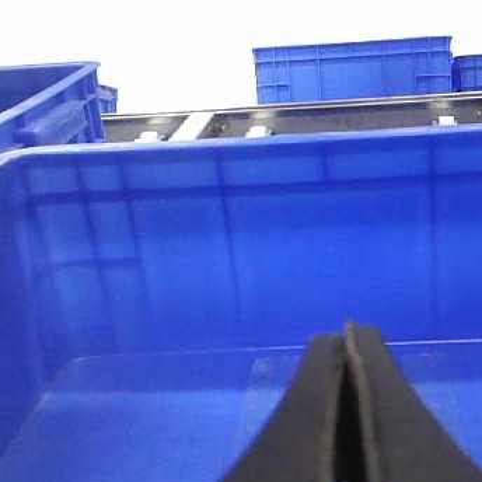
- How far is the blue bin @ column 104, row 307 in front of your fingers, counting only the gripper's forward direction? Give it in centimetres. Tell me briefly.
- Roughly 33.4cm ahead of the tips.
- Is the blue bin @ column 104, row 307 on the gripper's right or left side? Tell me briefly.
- For the blue bin @ column 104, row 307, it's left.
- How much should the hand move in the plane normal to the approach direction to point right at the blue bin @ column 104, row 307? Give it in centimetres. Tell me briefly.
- Move the gripper 16.7cm left and 17.7cm down.
